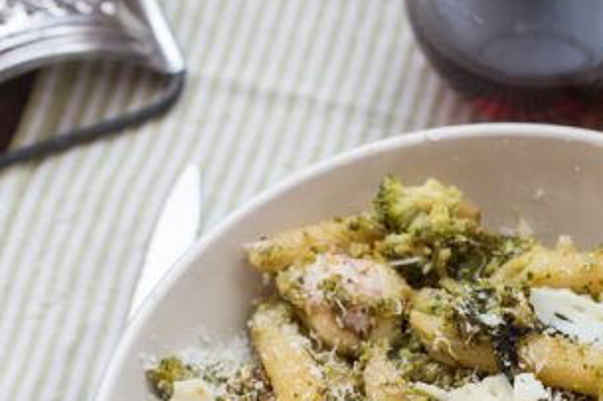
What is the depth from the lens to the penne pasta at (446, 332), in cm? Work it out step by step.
Edges: (412, 295), (498, 370)
Physical size across the line of sight ≈ 3.0 cm
Size in the image = √((498 − 412)² + (370 − 295)²) = 114 px
Focal length ≈ 2160 px
Distance = focal length × physical size / size in the image = 2160 × 3.0 / 114 = 56.8 cm
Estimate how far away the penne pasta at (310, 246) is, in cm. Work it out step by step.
Edges: (249, 262), (372, 227)
Physical size across the line of sight ≈ 3.6 cm
Size in the image = √((372 − 249)² + (262 − 227)²) = 128 px
Distance = focal length × physical size / size in the image = 2160 × 3.6 / 128 = 60.8 cm
